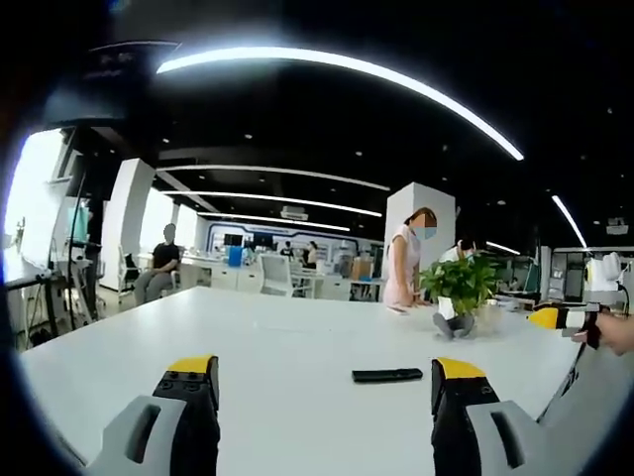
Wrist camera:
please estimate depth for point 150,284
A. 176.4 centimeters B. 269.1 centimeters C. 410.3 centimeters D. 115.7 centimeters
A. 176.4 centimeters
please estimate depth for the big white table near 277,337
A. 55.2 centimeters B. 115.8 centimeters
A. 55.2 centimeters
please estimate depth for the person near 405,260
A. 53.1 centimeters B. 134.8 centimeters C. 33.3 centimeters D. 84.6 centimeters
B. 134.8 centimeters
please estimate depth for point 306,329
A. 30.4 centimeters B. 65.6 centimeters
B. 65.6 centimeters
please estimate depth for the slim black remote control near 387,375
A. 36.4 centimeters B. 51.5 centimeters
A. 36.4 centimeters
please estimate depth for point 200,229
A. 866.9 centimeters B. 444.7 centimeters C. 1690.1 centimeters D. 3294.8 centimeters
B. 444.7 centimeters
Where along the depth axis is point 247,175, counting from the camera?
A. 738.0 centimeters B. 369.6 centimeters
B. 369.6 centimeters
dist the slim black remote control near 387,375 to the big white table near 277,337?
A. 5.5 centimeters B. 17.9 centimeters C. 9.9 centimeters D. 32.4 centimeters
D. 32.4 centimeters
